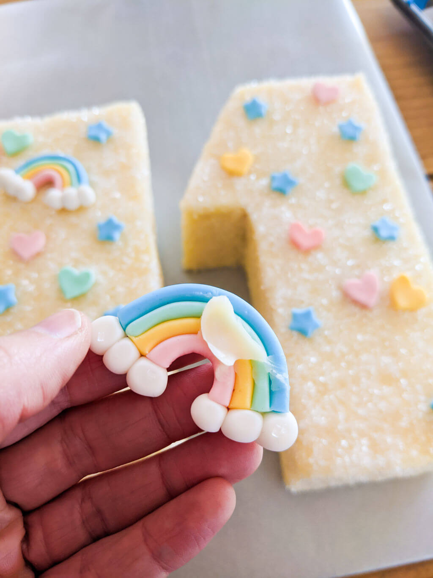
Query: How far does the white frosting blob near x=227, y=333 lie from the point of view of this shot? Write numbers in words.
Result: Six inches
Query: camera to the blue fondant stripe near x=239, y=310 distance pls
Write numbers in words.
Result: Seven inches
